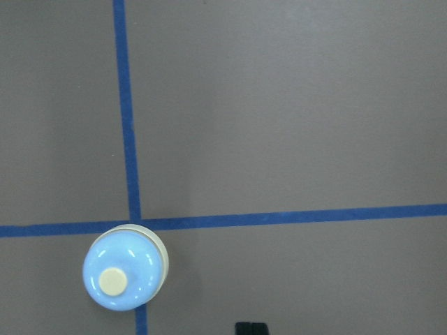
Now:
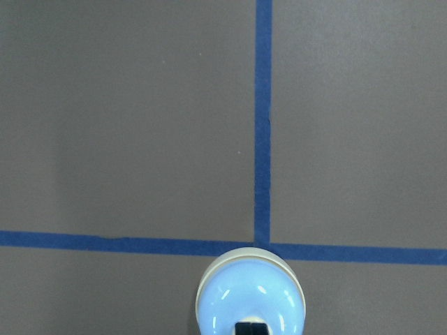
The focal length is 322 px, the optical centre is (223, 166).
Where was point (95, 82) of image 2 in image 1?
[2, 112]
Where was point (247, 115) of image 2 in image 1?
[117, 127]
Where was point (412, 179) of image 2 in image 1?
[239, 164]
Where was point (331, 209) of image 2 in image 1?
[183, 191]
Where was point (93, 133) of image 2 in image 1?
[4, 149]
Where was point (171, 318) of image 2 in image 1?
[73, 282]
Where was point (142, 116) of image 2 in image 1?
[40, 134]
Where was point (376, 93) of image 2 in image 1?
[208, 105]
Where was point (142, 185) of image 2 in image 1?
[43, 185]
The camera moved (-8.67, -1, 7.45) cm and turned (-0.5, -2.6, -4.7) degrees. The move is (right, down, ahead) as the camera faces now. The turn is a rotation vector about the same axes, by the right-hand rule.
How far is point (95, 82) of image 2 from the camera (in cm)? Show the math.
Match in image 1: (2, 112)
Lens distortion: small
Corrected for the turn = (2, 112) rotated by (0.5, 2.6, 4.7) degrees = (28, 94)
Disparity in x = 28 - 95 = -67 px
Pixels from centre = 28 - 223 = -195 px
Depth = (focal length · move right - pixels from centre · move ahead) / disparity = (322 · (-8.67) - (-195) · 7.45) / (-67) = (-2791.74 - (-1452.75)) / (-67) = -1338.99 / (-67) = 20.0 cm
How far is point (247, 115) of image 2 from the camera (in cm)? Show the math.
Match in image 1: (117, 127)
Lens distortion: small
Corrected for the turn = (117, 127) rotated by (0.5, 2.6, 4.7) degrees = (136, 117)
Disparity in x = 136 - 247 = -111 px
Pixels from centre = 136 - 223 = -87 px
Depth = (focal length · move right - pixels from centre · move ahead) / disparity = (322 · (-8.67) - (-87) · 7.45) / (-111) = (-2791.74 - (-648.15)) / (-111) = -2143.59 / (-111) = 19.3 cm
